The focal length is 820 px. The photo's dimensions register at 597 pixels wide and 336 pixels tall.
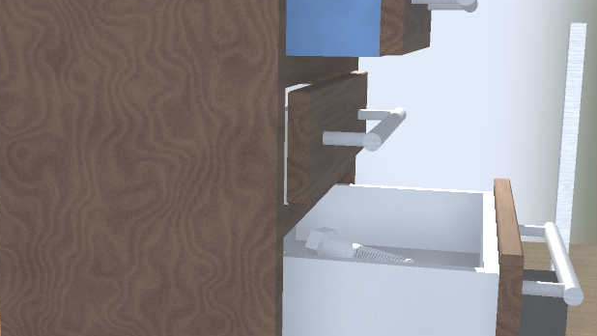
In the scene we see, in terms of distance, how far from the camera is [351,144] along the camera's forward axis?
0.49m

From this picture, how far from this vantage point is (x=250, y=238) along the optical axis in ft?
1.44

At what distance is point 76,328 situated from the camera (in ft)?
1.54

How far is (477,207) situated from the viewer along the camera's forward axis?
2.169 feet

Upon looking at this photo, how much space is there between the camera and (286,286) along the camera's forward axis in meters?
0.47

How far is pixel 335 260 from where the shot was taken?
0.46m

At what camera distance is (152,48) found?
1.419ft

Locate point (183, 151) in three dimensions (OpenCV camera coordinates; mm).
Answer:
(-62, -9, 438)

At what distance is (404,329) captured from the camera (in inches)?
17.96

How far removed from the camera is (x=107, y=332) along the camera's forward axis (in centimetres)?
46.6
